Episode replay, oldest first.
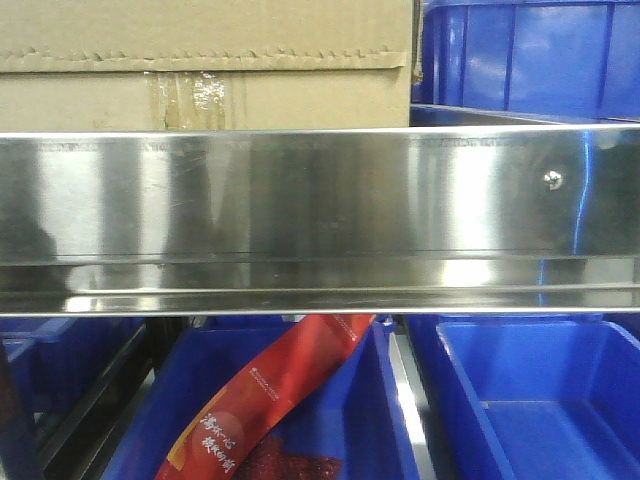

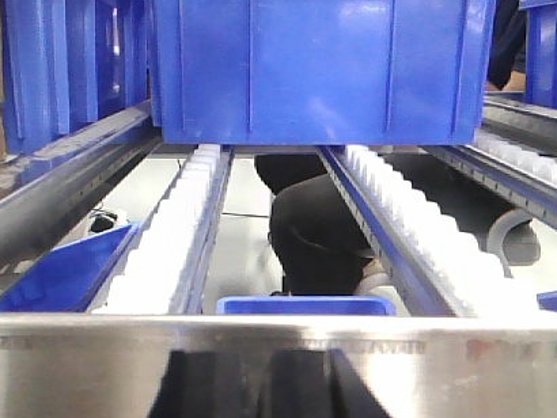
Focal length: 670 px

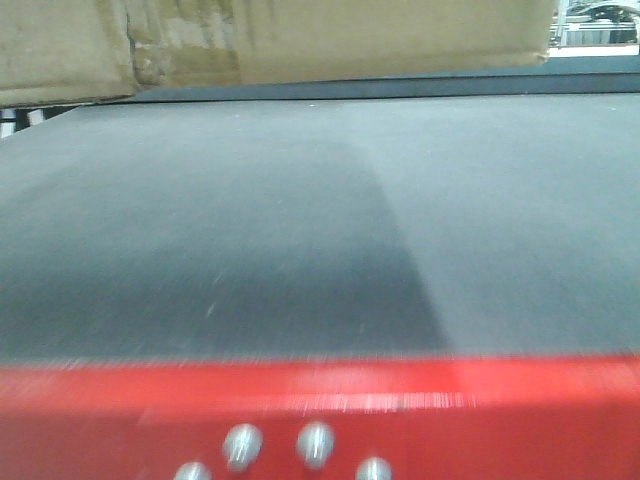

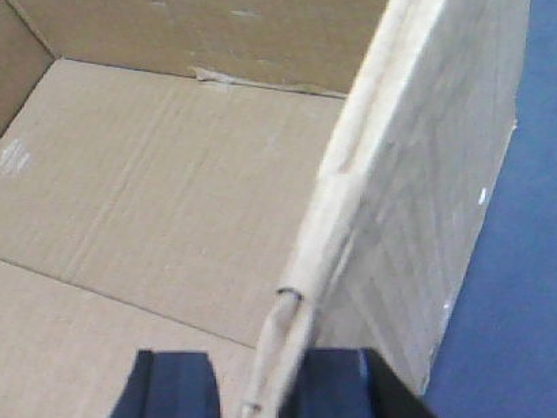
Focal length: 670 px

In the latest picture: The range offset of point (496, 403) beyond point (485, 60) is 26.3 centimeters.
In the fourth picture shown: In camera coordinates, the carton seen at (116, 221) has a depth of 35.0 centimeters.
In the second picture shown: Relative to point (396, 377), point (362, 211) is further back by 31.3 centimeters.
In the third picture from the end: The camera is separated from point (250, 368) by 10.0 centimeters.
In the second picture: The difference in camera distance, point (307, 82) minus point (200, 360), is 55.1 centimeters.
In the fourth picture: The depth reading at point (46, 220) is 36.4 centimeters.
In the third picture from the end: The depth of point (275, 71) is 65.0 centimeters.
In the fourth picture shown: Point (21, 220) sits 36.9 centimeters from the camera.
